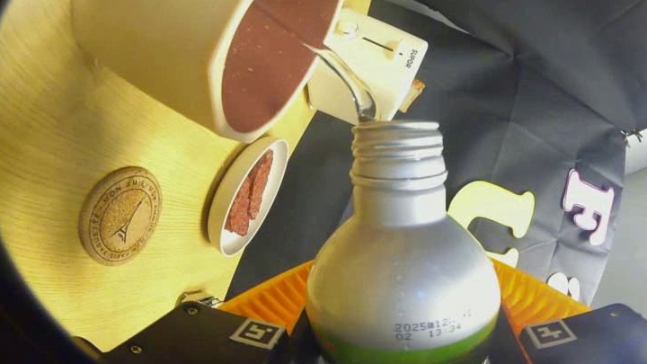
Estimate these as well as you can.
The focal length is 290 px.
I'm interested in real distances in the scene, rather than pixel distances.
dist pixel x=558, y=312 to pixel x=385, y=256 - 7cm
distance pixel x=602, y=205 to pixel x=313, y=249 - 118cm
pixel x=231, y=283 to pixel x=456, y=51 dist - 106cm
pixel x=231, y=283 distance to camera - 66cm
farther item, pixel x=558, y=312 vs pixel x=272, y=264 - Pixel x=272, y=264
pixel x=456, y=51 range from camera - 83cm
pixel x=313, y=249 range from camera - 70cm
